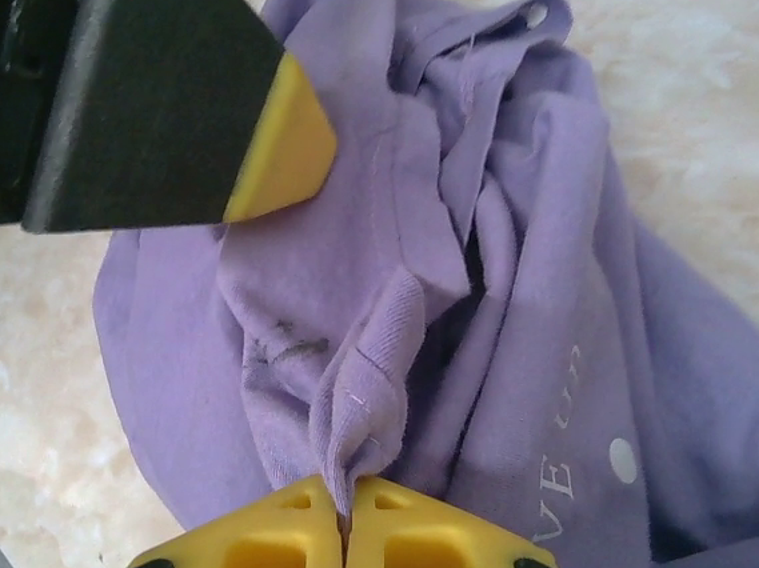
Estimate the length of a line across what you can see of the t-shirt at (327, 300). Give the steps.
Physical span: about 26.2 cm
Endpoints: (95, 300), (726, 300)
Apparent span = 726 - 95 = 631 px
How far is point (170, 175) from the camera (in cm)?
9.8
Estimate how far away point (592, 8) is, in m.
0.298
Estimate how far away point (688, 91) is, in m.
0.246
